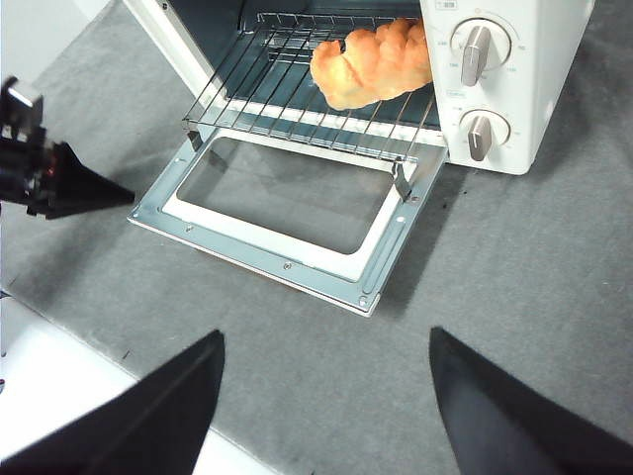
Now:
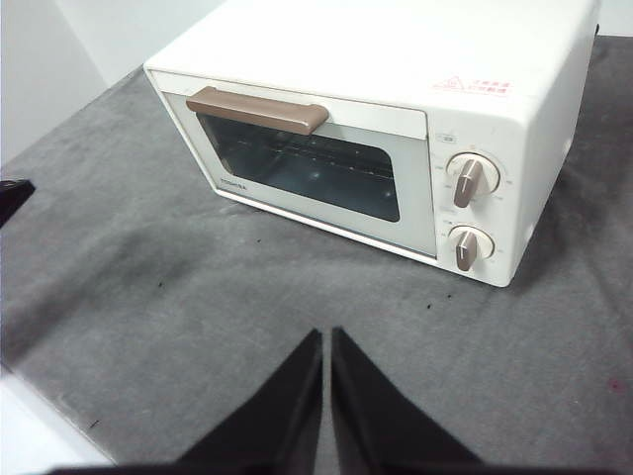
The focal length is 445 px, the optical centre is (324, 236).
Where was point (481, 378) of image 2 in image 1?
[503, 271]
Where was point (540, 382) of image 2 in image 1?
[566, 268]
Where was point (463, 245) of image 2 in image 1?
[475, 132]
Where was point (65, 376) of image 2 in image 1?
[92, 314]
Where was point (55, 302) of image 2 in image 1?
[72, 246]
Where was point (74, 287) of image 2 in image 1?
[87, 229]
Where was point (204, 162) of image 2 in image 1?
[193, 83]
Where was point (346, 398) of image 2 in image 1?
on the gripper
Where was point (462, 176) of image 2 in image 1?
[468, 47]
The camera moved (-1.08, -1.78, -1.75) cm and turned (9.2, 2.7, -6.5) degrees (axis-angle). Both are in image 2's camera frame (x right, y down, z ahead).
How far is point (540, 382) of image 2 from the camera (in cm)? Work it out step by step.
In image 1: (566, 268)
Lens distortion: small
Without the rotation = (566, 268) rotated by (-9.2, -2.7, 6.5) degrees = (537, 366)
Disparity in y = 366 − 382 = -16 px
Pixels from centre = 366 − 236 = 130 px
Depth = (focal length × move down − pixels from centre × move ahead) ÷ disparity = (445 × (-1.78) − 130 × (-1.75)) ÷ (-16) = (-792.1 − (-227.5)) ÷ (-16) = -564.6 ÷ (-16) = 35.3 cm
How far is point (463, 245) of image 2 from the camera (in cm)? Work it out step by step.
In image 1: (475, 132)
Lens distortion: small
Without the rotation = (475, 132) rotated by (-9.2, -2.7, 6.5) degrees = (455, 222)
Disparity in y = 222 − 245 = -23 px
Pixels from centre = 222 − 236 = -14 px
Depth = (focal length × move down − pixels from centre × move ahead) ÷ disparity = (445 × (-1.78) − (-14) × (-1.75)) ÷ (-23) = (-792.1 − 24.5) ÷ (-23) = -816.6 ÷ (-23) = 35.5 cm
